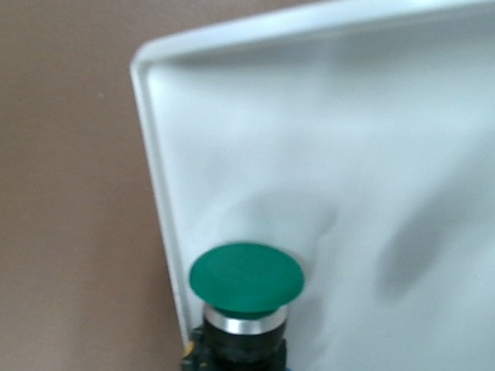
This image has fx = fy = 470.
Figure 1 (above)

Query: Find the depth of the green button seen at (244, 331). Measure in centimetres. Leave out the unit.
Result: 20.6
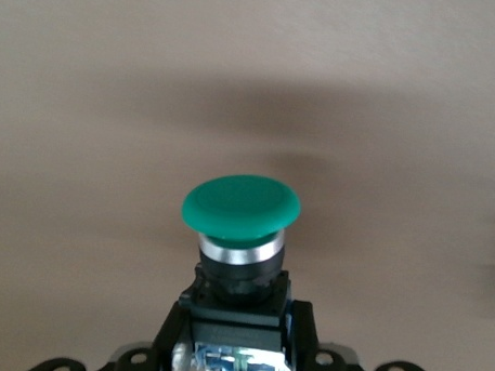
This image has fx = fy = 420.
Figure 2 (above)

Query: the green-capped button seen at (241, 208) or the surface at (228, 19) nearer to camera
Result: green-capped button seen at (241, 208)
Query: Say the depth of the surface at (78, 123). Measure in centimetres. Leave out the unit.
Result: 29.0
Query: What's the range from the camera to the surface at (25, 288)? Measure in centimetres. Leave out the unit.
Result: 33.8
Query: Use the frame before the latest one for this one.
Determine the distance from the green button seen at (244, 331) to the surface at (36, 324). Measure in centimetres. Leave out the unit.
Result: 15.6
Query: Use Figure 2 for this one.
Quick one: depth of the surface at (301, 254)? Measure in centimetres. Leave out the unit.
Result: 29.3
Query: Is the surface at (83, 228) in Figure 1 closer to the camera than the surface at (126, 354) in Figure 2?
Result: no
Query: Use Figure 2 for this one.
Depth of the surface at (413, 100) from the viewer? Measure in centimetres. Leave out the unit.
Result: 25.1
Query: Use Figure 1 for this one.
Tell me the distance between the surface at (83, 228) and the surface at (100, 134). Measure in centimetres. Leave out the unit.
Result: 5.6
